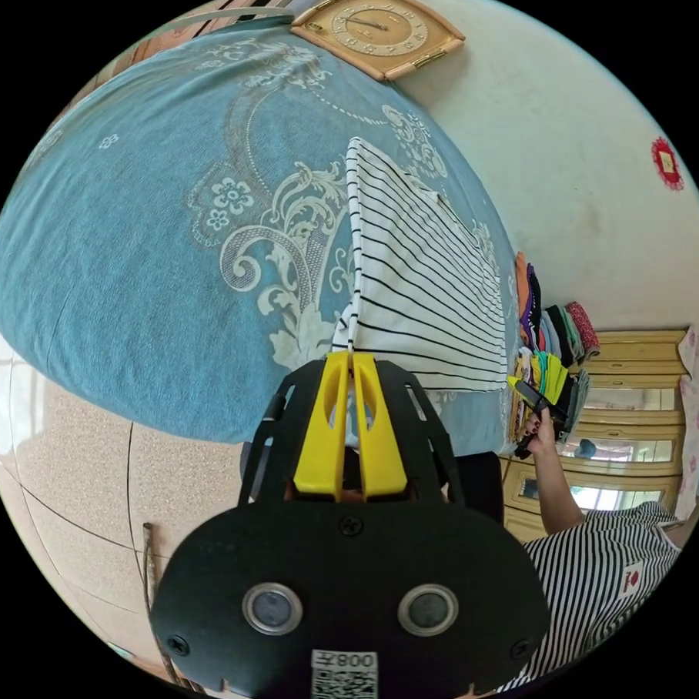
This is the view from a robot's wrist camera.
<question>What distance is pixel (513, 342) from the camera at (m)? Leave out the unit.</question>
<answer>1.060</answer>
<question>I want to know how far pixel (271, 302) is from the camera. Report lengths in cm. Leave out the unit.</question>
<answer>25.2</answer>
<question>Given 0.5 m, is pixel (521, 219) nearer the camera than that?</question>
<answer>no</answer>
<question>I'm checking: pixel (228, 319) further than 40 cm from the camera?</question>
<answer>no</answer>
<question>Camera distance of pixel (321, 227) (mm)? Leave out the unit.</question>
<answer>303</answer>
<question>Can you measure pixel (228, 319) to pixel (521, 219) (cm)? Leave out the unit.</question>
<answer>179.1</answer>
